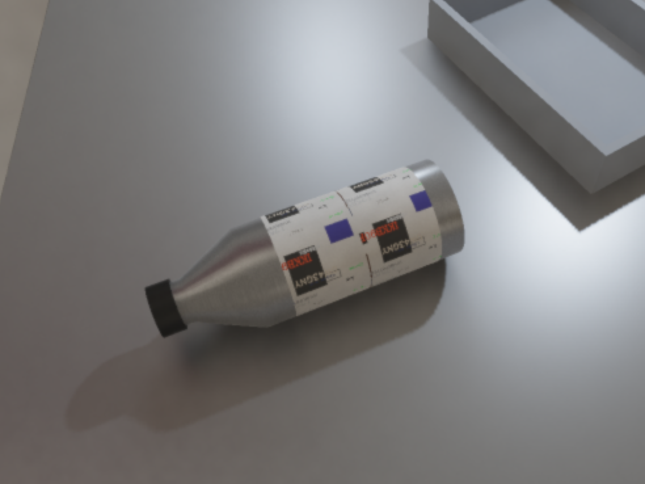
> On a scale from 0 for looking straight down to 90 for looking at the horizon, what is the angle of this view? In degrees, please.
35 deg.
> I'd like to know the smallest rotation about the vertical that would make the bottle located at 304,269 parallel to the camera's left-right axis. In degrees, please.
21 deg.
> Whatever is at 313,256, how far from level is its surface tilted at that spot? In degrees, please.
36 deg.
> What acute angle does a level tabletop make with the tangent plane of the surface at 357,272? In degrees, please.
71 deg.
